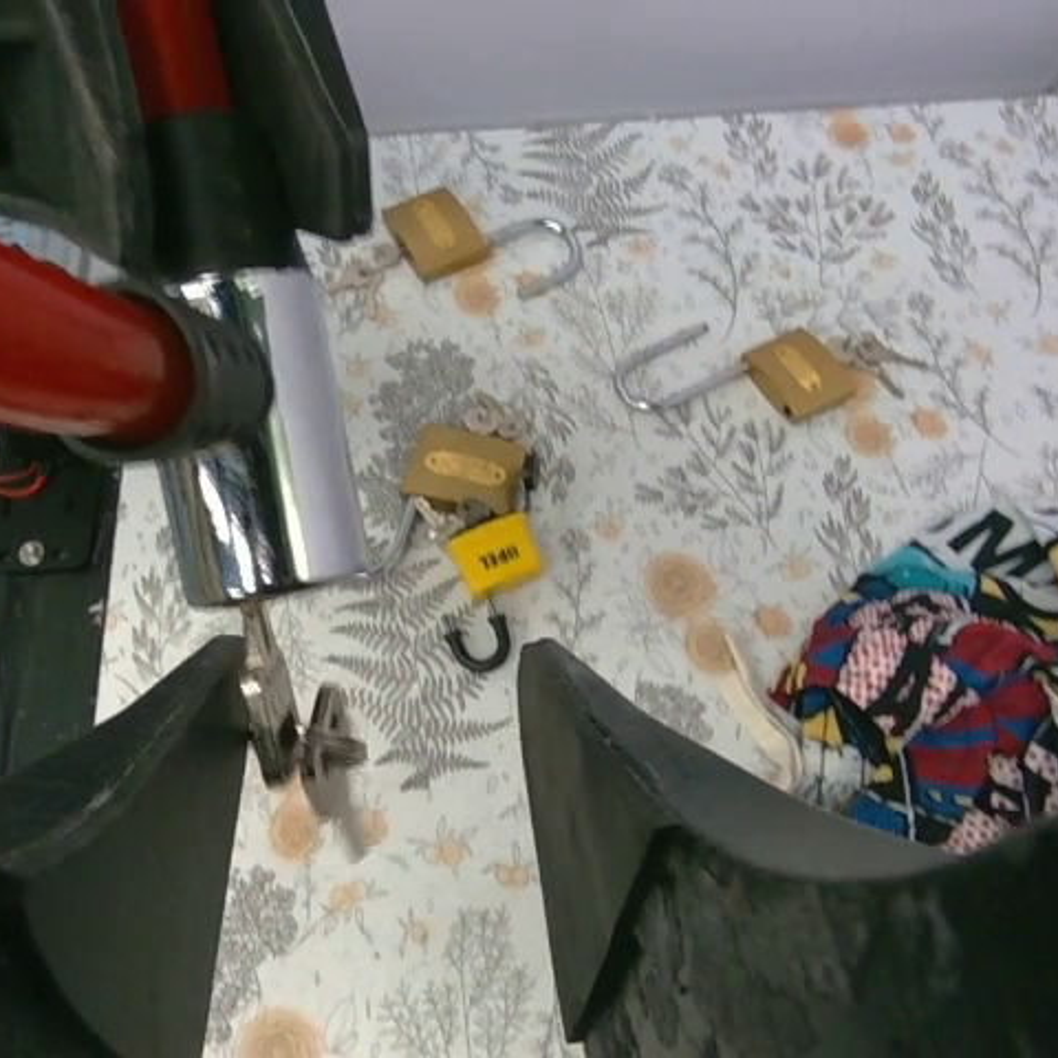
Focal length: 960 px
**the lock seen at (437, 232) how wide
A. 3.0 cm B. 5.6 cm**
B. 5.6 cm

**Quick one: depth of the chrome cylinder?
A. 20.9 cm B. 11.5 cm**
B. 11.5 cm

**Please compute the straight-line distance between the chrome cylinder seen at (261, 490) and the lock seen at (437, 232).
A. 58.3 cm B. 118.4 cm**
A. 58.3 cm

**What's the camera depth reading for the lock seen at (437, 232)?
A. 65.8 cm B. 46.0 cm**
A. 65.8 cm

